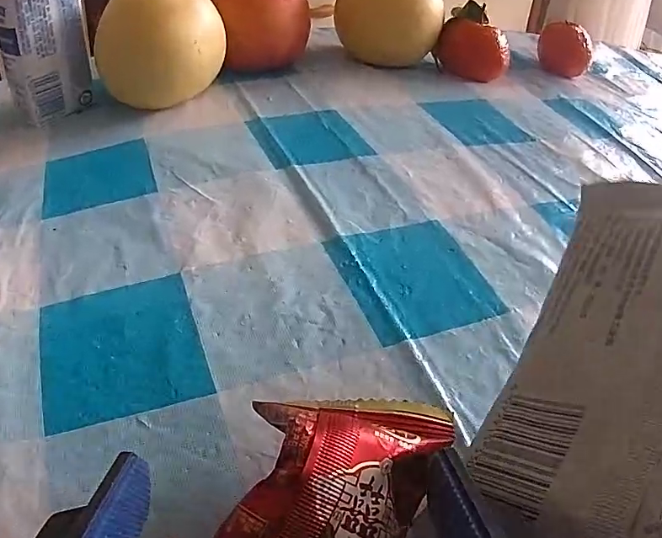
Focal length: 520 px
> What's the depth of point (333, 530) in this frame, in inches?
3.9 in
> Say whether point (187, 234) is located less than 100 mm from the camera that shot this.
Nope
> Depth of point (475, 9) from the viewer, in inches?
13.5 in
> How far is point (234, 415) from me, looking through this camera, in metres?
0.145 m
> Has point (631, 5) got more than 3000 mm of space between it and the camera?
Nope
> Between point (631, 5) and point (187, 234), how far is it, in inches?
75.9 in
